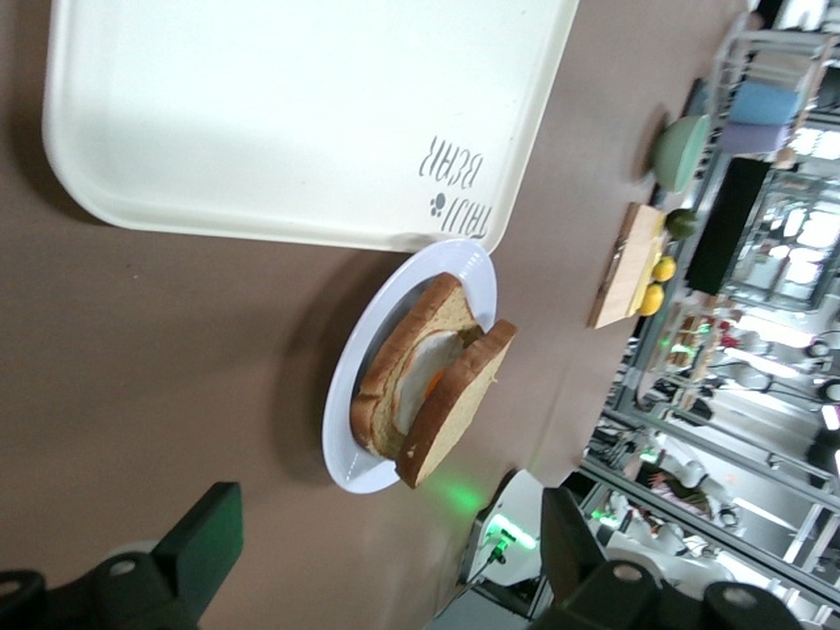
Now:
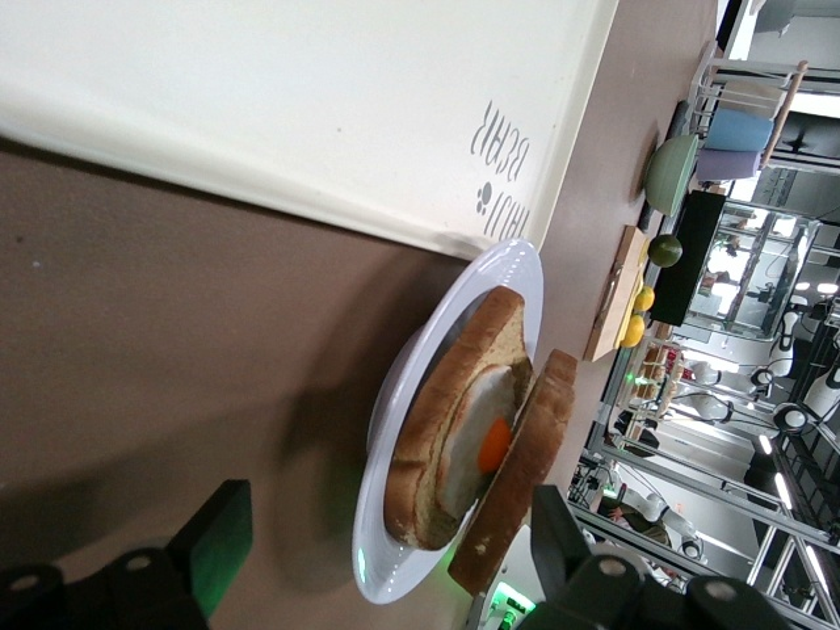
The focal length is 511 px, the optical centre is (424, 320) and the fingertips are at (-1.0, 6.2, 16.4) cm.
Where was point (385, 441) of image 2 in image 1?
[343, 377]
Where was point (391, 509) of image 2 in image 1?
[356, 426]
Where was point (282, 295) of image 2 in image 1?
[271, 286]
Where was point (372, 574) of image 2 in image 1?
[342, 467]
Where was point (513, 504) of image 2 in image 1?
[430, 424]
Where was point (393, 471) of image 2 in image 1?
[356, 400]
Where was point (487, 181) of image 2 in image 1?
[440, 192]
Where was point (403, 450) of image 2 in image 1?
[366, 387]
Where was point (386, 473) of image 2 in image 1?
[349, 399]
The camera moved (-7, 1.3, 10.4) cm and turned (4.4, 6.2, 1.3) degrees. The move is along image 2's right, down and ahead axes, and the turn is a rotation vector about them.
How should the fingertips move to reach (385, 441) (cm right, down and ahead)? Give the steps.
Same point in image 1: (343, 377)
Lens distortion: small
Without the rotation = (343, 377) rotated by (-4.4, -6.2, -1.3) degrees = (286, 422)
Disparity in x = 286 - 385 = -99 px
Pixels from centre = 286 - 424 = -138 px
Depth = (focal length × move right - pixels from centre × move ahead) / disparity = (511 × (-7) - (-138) × 10.4) / (-99) = (-3577 - (-1435.2)) / (-99) = -2141.8 / (-99) = 21.6 cm
Right of the camera = (x - centre x) × depth / focal length = (385 - 424) × 21.6 / 511 = -1.6 cm
Down from the camera = (y - centre y) × depth / focal length = (441 - 320) × 21.6 / 511 = 5.1 cm
From the fingertips = (right, down, depth) - fingertips = (-1.6, 5.1, 21.6) - (-1.0, 6.2, 16.4) = (-0.6, -1.1, 5.2) cm
Would the fingertips close on that exact spot? no
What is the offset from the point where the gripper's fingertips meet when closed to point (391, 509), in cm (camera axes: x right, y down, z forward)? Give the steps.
Same point in image 1: (356, 426)
Lens distortion: small
Without the rotation = (356, 426) rotated by (-4.4, -6.2, -1.3) degrees = (300, 473)
Disparity in x = 300 - 391 = -91 px
Pixels from centre = 300 - 424 = -124 px
Depth = (focal length × move right - pixels from centre × move ahead) / disparity = (511 × (-7) - (-124) × 10.4) / (-91) = (-3577 - (-1289.6)) / (-91) = -2287.4 / (-91) = 25.1 cm
Right of the camera = (x - centre x) × depth / focal length = (391 - 424) × 25.1 / 511 = -1.6 cm
Down from the camera = (y - centre y) × depth / focal length = (509 - 320) × 25.1 / 511 = 9.3 cm
From the fingertips = (right, down, depth) - fingertips = (-1.6, 9.3, 25.1) - (-1.0, 6.2, 16.4) = (-0.6, 3.1, 8.7) cm
Would the fingertips close on that exact spot? no
